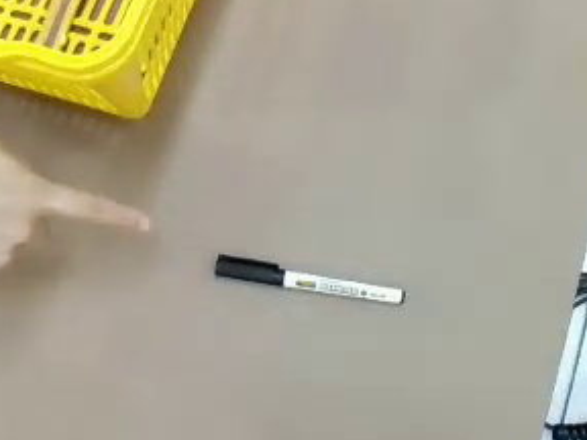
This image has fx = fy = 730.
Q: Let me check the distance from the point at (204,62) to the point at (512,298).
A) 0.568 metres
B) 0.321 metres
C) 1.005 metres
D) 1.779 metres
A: B
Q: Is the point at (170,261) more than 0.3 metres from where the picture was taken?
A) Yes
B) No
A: A
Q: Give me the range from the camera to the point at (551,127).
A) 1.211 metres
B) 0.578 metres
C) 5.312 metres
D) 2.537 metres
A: B
